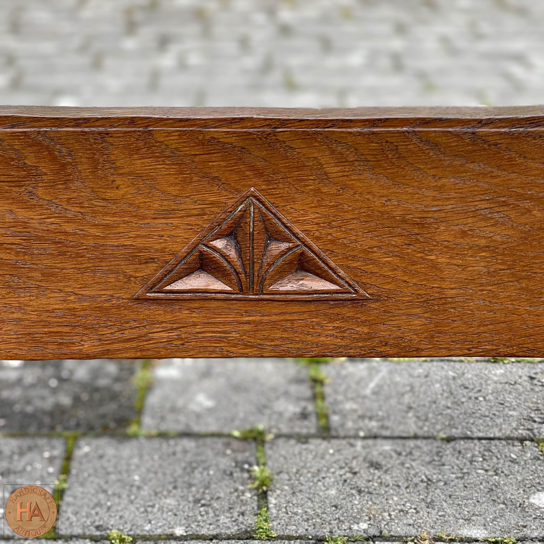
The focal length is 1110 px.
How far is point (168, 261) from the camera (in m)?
0.664
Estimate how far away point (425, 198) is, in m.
0.648
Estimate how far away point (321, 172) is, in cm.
64.3
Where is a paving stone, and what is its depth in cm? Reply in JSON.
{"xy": [159, 487], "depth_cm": 79.3}
